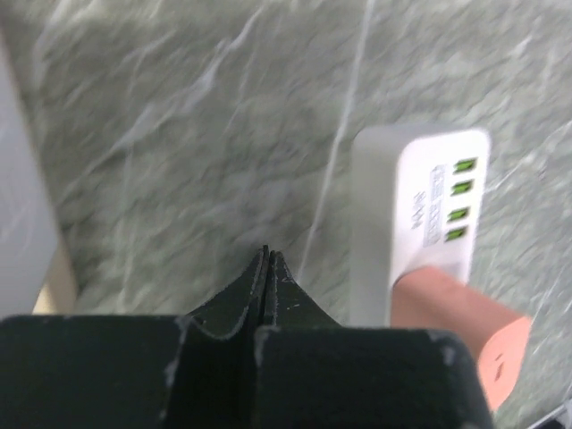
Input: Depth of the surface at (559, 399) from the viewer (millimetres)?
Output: 360
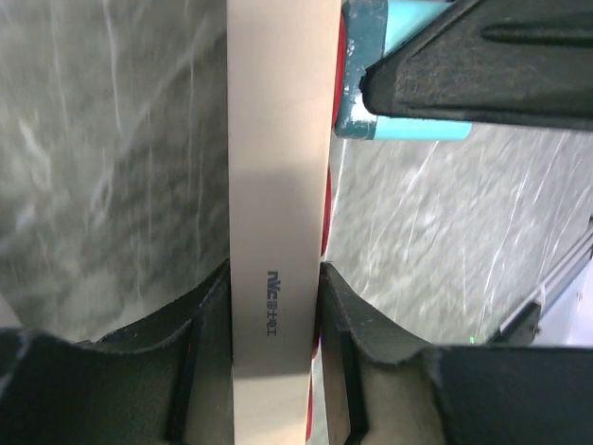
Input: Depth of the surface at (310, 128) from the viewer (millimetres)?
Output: 101
